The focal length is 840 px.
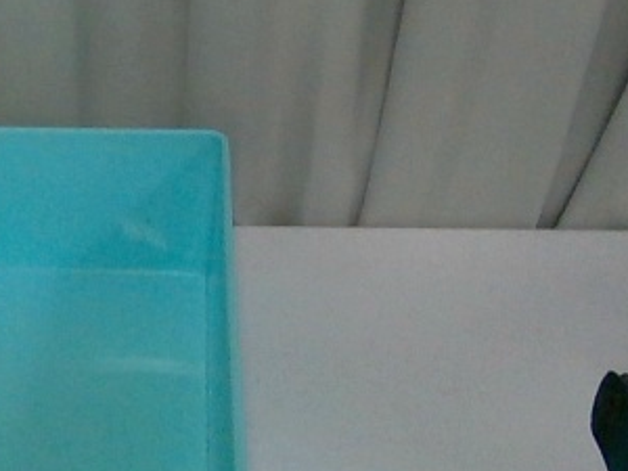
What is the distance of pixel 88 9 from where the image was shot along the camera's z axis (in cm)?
49.2

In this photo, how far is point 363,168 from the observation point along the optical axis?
0.596 metres

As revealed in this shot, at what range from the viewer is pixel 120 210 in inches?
20.09

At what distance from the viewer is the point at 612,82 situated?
0.583 metres

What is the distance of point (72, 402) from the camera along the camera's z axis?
0.433 metres

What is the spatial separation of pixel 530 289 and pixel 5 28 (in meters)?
0.378

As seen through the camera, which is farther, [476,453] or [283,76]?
[283,76]

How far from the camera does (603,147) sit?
1.998 ft

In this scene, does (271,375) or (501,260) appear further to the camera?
(501,260)

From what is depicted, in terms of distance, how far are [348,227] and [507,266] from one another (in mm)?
112

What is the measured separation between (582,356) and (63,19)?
37.1 cm

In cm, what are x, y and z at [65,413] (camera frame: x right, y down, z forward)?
(-13.0, 9.3, 42.6)

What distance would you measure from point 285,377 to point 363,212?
17.7 centimetres

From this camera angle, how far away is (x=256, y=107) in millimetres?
549

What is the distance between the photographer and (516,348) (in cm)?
52.8

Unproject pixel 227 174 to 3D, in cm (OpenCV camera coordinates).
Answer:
(-4.7, -3.3, 44.9)

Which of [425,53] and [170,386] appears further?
[425,53]
